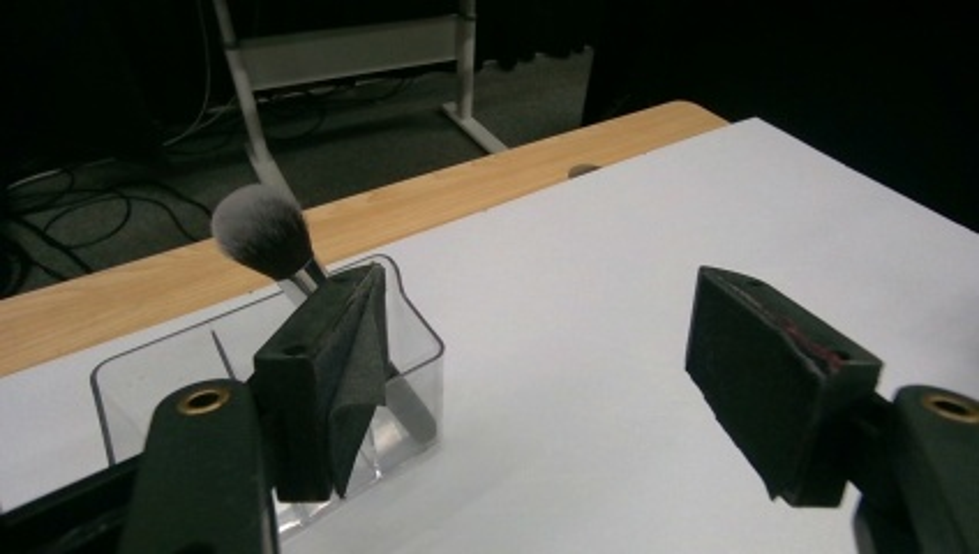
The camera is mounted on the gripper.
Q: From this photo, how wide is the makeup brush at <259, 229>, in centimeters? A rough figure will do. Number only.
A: 3
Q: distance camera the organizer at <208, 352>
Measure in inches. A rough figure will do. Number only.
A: 9
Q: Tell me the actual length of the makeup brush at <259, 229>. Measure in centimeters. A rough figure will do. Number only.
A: 5
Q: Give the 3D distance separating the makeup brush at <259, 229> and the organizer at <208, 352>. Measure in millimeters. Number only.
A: 69
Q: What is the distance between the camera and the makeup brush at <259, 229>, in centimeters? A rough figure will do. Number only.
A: 19
